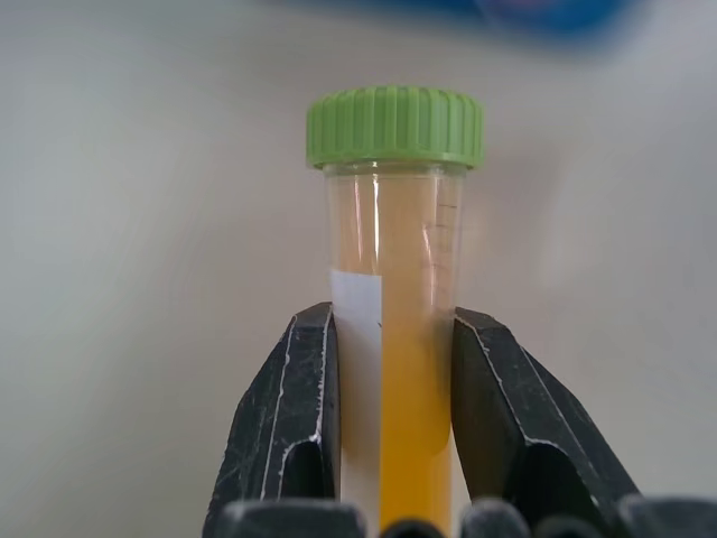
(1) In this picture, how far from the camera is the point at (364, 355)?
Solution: 8.2 cm.
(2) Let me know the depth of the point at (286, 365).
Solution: 7.0 cm.
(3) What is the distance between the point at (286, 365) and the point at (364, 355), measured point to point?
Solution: 1.7 cm.
